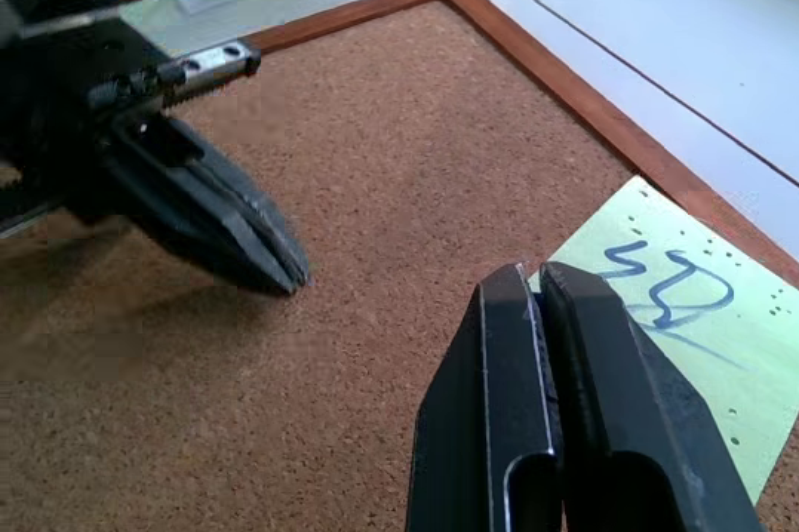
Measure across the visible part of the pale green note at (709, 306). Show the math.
Physical span ≈ 10.2 cm
Edge pixels: (616, 194), (796, 412)
Apparent span = √((796 - 616)² + (412 - 194)²) = 283 px
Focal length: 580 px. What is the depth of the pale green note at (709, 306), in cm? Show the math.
Distance = focal length · physical span / apparent span = 580 · 10.2 / 283 = 20.9 cm
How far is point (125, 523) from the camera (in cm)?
16.3
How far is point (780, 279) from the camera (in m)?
0.21
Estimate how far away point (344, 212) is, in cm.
23.3
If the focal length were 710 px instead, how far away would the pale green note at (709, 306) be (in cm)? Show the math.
Distance = focal length · physical span / apparent span = 710 · 10.2 / 283 = 25.6 cm
